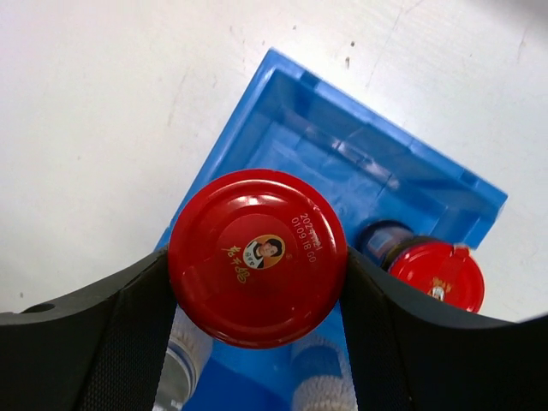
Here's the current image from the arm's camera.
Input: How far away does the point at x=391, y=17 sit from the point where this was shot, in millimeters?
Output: 337 mm
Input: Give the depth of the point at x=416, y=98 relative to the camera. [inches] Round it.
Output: 14 in
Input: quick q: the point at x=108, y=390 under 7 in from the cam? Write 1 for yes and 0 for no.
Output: 1
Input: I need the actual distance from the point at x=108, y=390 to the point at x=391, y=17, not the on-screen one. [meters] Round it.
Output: 0.39 m
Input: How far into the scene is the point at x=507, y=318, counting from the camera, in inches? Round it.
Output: 14 in
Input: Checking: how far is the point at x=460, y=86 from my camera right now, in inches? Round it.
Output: 13 in
